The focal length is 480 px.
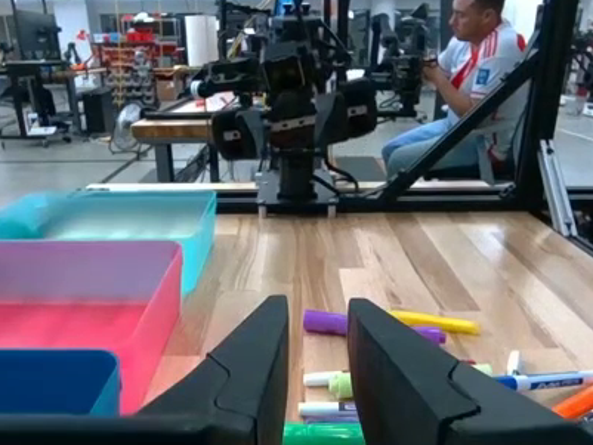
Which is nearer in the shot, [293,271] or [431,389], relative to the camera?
[431,389]

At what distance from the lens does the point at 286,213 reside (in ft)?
2.316

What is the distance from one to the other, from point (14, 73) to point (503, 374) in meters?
4.736

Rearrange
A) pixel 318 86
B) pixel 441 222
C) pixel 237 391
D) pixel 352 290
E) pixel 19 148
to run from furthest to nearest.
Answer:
1. pixel 19 148
2. pixel 441 222
3. pixel 318 86
4. pixel 352 290
5. pixel 237 391

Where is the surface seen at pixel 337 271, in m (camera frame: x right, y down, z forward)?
(0.044, 0.053, 0.518)

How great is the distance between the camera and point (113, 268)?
478mm

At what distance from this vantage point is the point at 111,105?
4.136 meters

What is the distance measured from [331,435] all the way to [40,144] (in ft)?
14.771

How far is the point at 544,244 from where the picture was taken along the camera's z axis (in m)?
0.590

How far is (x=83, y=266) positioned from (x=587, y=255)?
0.561 metres

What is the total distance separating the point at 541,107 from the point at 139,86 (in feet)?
12.582

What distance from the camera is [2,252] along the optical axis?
47.3cm

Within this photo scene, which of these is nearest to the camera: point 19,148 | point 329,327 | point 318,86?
point 329,327

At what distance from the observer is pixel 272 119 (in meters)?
0.554

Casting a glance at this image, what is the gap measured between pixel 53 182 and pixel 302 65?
3091 millimetres

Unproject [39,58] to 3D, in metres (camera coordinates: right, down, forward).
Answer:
(-2.258, -1.440, 4.159)

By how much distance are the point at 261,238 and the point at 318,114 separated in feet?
0.560

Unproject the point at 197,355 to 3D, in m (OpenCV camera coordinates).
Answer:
(-0.080, 0.107, 0.378)

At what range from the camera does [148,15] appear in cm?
398.2

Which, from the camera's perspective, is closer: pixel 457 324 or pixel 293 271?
pixel 457 324

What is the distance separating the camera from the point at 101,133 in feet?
13.883

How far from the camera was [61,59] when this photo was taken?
412.0 centimetres

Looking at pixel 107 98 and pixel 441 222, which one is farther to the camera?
pixel 107 98
